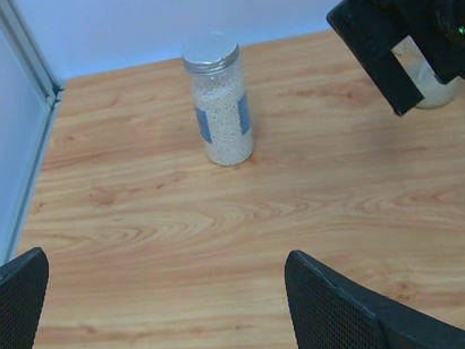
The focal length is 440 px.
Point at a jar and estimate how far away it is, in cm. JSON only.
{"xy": [211, 57], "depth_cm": 43.3}
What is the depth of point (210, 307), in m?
0.431
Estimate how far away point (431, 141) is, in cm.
48.9
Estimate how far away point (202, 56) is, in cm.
43.7
